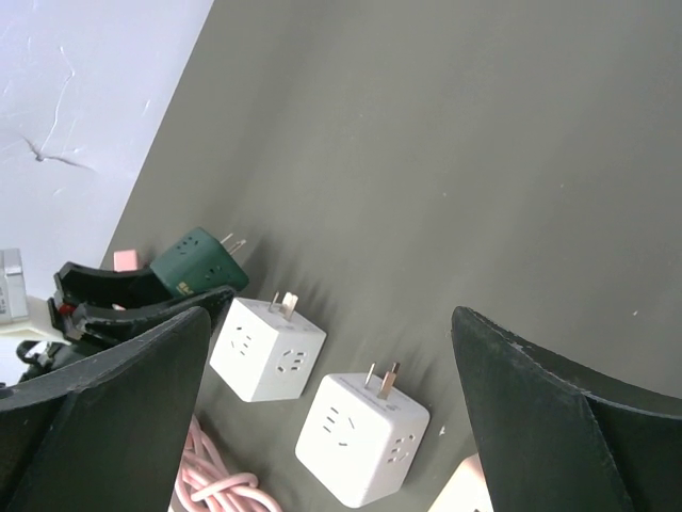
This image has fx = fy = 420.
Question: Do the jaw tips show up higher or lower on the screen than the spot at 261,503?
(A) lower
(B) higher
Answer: B

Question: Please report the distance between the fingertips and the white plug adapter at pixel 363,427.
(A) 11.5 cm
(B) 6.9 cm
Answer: A

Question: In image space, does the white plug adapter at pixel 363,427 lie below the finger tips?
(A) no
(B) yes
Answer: B

